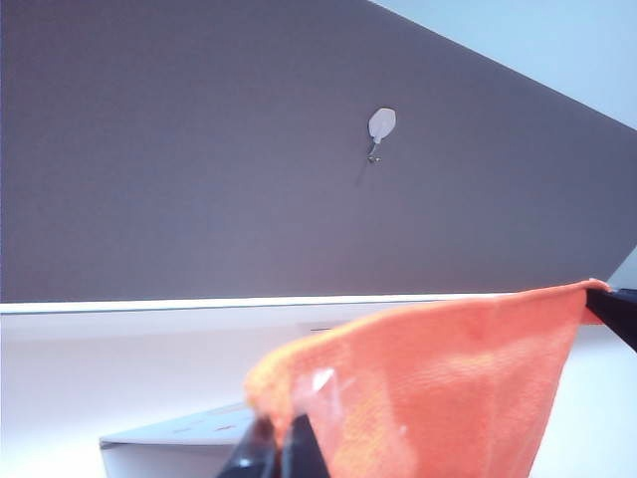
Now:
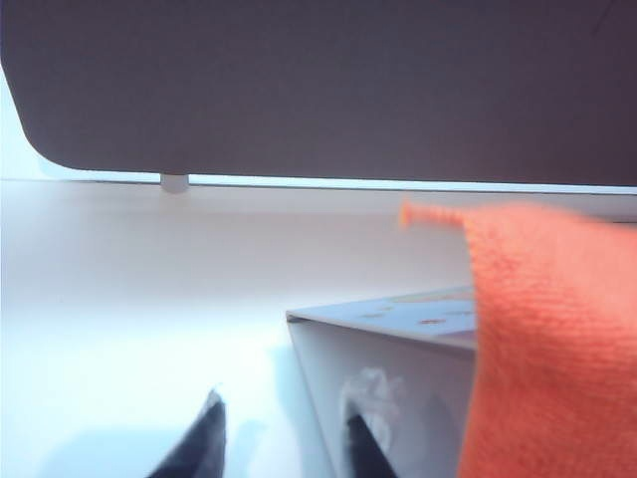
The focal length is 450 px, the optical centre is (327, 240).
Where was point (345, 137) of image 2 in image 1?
[165, 263]
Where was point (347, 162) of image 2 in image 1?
[168, 285]
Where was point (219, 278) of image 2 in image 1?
[24, 411]
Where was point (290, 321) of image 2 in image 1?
[103, 447]
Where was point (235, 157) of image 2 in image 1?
[48, 285]
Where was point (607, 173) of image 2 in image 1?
[387, 285]
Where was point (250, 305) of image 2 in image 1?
[58, 436]
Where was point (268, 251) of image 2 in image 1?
[81, 378]
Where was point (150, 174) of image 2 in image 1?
out of view
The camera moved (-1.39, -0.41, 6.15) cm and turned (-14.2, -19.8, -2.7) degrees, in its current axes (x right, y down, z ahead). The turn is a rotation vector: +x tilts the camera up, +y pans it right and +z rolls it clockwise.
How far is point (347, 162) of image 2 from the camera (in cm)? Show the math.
Same point in image 1: (168, 285)
Lens distortion: small
Without the rotation = (168, 285) rotated by (14.2, 19.8, 2.7) degrees = (331, 169)
Shift in x = 331 - 347 = -16 px
Pixels from centre = 331 - 327 = 4 px
Depth = (focal length * move right - pixels from centre * move ahead) / shift = (450 * (-1.39) - 4 * 6.15) / (-16) = (-625.5 - 24.6) / (-16) = -650.1 / (-16) = 40.6 cm
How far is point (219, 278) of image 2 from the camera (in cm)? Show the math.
Same point in image 1: (24, 411)
Lens distortion: small
Without the rotation = (24, 411) rotated by (14.2, 19.8, 2.7) degrees = (219, 268)
Shift in y = 268 - 278 = -10 px
Pixels from centre = 268 - 240 = 28 px
Depth = (focal length * move down - pixels from centre * move ahead) / shift = (450 * (-0.41) - 28 * 6.15) / (-10) = (-184.5 - 172.2) / (-10) = -356.7 / (-10) = 35.7 cm
